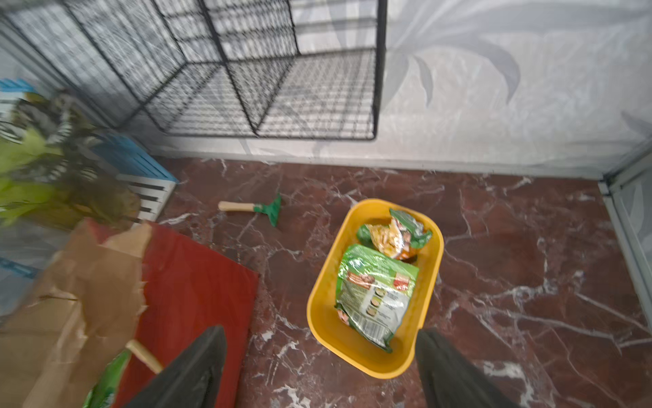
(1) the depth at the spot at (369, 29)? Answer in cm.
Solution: The camera is 34.5cm from the spot at (369, 29).
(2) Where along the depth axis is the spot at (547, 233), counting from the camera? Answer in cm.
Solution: Roughly 40.3cm from the viewpoint.
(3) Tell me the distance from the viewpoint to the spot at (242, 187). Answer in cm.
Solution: About 58.8cm.
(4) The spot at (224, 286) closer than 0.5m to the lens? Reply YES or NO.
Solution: YES
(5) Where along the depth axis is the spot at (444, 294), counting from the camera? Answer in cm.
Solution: Estimated at 39.2cm.
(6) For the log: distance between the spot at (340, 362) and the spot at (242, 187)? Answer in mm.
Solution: Close to 421mm.
